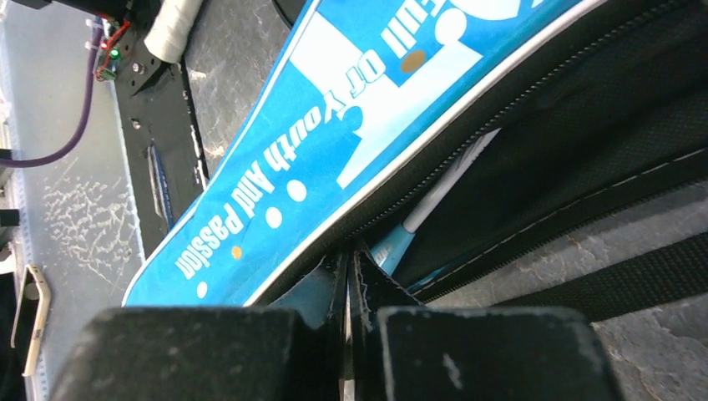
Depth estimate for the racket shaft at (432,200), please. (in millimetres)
Maybe 158 mm.
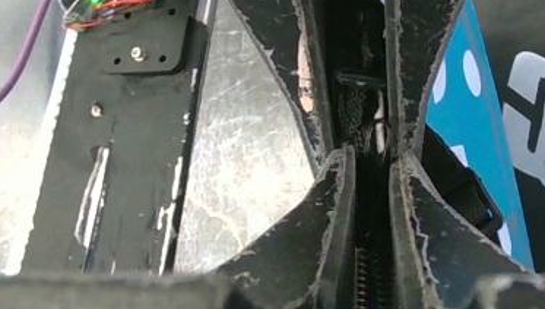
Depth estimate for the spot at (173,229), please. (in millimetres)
Maybe 462 mm.
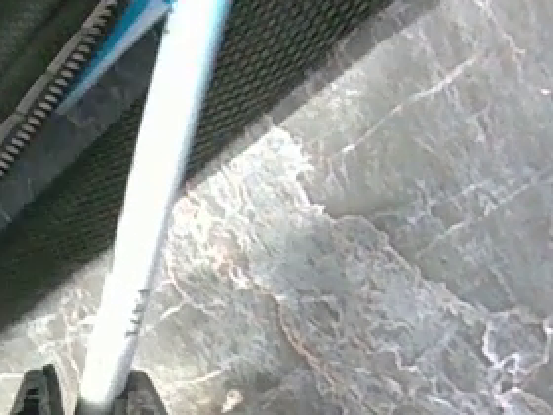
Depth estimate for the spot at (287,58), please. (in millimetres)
Maybe 158 mm.
